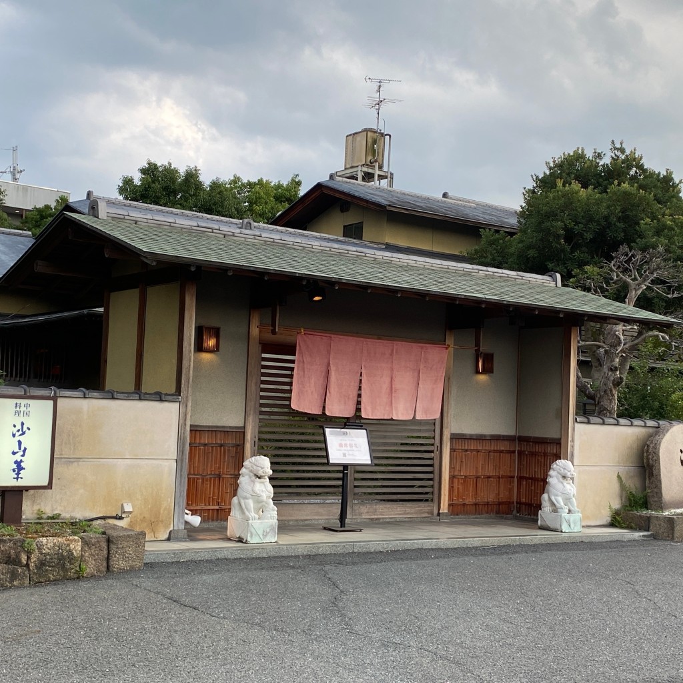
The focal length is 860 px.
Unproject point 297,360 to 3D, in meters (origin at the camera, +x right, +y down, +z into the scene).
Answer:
(-0.54, 0.23, 10.59)

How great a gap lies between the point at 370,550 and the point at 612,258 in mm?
11068

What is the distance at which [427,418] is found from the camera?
458 inches

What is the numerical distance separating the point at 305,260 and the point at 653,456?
19.3ft

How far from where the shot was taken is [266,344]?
1088 cm

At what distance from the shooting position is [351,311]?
11430 mm

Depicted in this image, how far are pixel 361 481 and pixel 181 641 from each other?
248 inches

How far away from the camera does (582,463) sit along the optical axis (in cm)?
1206

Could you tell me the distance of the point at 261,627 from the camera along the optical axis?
19.2ft

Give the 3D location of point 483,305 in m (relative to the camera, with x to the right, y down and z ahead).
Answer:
(1.77, -0.45, 10.76)

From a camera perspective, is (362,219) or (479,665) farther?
(362,219)

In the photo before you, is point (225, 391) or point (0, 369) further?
point (0, 369)

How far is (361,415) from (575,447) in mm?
3159

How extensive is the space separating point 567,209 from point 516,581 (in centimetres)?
1171

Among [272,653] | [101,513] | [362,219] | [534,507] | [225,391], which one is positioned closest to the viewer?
[272,653]

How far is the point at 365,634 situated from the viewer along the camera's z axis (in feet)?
19.1

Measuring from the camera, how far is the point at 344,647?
5.49 metres

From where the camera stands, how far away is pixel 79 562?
7.15 m

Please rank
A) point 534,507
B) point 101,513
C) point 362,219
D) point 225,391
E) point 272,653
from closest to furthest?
point 272,653
point 101,513
point 225,391
point 534,507
point 362,219

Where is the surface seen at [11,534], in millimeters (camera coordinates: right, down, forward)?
(-2729, 1594, 7113)

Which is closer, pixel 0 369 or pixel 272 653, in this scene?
pixel 272 653

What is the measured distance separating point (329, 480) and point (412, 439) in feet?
4.51

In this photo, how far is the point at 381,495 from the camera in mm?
11758
